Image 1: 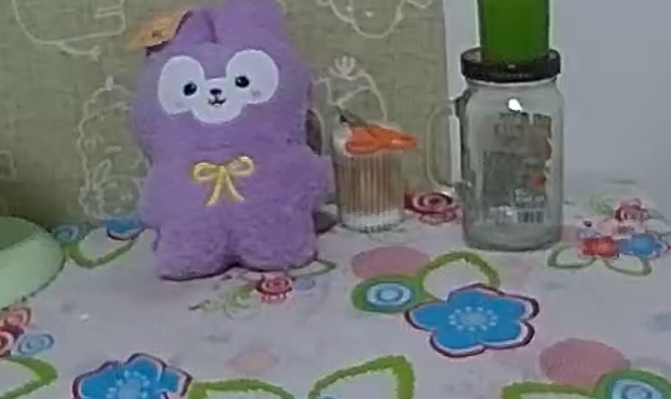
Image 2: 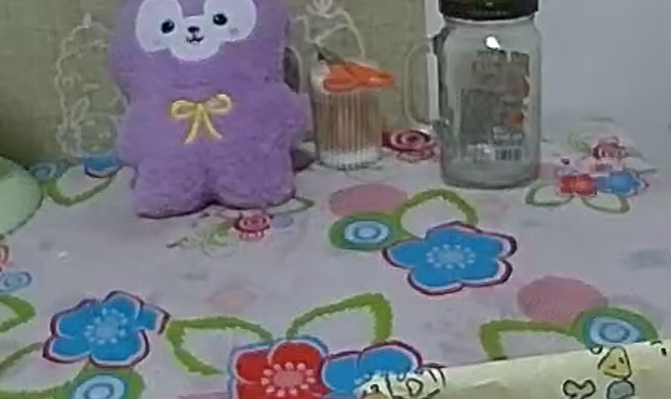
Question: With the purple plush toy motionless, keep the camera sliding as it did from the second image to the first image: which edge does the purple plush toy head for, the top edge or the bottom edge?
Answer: the bottom edge

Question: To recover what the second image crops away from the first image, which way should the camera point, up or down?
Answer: up

